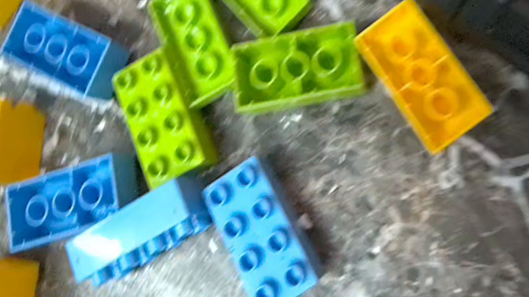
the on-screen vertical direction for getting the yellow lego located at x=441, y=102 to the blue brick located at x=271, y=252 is down
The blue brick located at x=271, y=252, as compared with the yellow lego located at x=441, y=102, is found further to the left in the image.
